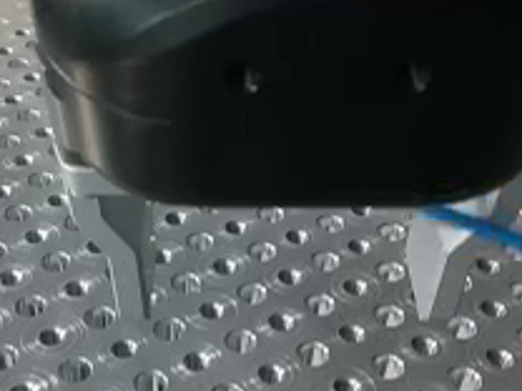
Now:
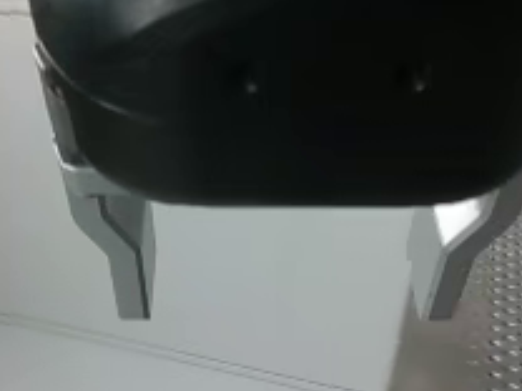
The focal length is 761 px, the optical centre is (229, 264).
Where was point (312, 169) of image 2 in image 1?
on the gripper
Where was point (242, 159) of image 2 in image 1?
on the gripper
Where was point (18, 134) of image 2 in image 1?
out of view
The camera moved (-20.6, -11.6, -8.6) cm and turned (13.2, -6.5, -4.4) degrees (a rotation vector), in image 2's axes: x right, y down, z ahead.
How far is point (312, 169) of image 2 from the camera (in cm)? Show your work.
Same point in image 1: it moves with the camera, so can't triangulate
Depth by eye ≈ 9.0 cm
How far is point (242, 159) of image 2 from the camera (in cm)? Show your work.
Same point in image 1: it moves with the camera, so can't triangulate
Depth by eye ≈ 8.8 cm
